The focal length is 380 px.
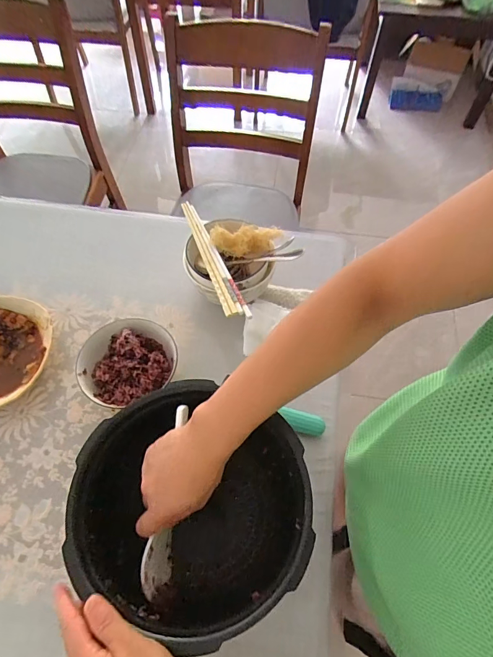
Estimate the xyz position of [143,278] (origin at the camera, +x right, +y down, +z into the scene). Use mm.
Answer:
(-183, -87, 677)

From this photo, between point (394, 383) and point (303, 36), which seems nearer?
point (394, 383)

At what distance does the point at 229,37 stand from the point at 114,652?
1241mm

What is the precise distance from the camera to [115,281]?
0.668 metres

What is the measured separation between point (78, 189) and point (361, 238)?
3.959 feet

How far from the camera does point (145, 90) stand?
2206mm

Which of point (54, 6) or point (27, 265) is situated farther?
point (54, 6)

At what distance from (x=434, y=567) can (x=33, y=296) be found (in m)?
0.676

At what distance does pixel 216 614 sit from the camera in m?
0.399

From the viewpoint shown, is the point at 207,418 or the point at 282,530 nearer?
the point at 207,418

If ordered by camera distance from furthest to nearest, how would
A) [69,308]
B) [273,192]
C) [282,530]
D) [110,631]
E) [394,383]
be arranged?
[273,192] → [69,308] → [394,383] → [282,530] → [110,631]

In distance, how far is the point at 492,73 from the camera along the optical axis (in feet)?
7.060

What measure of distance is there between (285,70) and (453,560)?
1257 mm

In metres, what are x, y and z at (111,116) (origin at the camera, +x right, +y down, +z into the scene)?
(-0.786, -1.222, 2.238)

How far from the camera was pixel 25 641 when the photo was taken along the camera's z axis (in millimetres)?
407

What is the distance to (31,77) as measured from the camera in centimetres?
116.9

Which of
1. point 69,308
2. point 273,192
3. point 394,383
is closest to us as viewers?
point 394,383

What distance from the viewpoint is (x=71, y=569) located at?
12.70 inches

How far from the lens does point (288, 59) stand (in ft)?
3.579

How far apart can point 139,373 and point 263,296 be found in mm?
247

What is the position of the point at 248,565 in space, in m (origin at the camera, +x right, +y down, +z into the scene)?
(0.002, 0.279, 0.431)

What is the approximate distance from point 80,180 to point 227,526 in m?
1.310

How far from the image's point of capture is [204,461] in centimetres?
34.3
